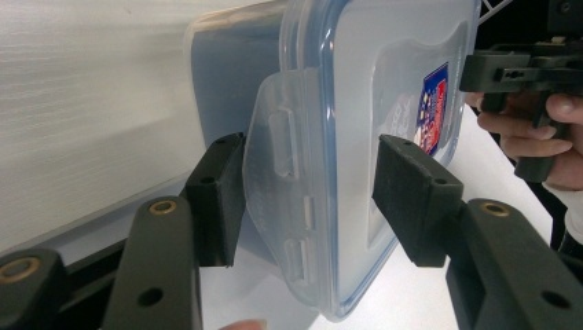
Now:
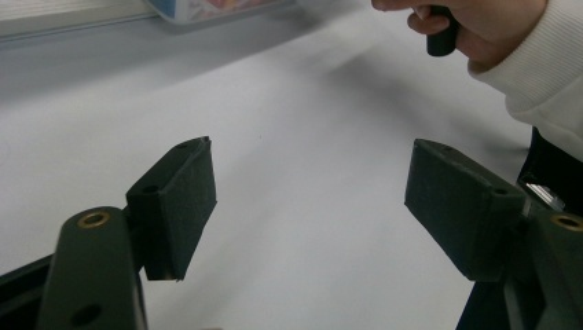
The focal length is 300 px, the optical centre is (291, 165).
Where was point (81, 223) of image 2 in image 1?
on the gripper
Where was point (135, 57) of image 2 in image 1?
hidden
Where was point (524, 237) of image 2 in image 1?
on the gripper
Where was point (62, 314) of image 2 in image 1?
on the gripper
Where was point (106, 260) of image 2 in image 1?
on the gripper
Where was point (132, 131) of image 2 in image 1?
out of view
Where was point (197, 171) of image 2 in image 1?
on the gripper
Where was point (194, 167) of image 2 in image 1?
on the gripper
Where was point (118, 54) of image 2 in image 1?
hidden
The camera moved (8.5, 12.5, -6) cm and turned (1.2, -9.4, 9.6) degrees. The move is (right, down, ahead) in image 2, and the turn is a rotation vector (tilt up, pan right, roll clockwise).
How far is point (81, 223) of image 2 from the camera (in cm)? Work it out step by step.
Match in image 1: it moves with the camera, so can't triangulate
Depth by eye ≈ 6.9 cm
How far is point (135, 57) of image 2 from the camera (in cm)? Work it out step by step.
Match in image 1: hidden, so can't triangulate
Depth by eye ≈ 20.4 cm
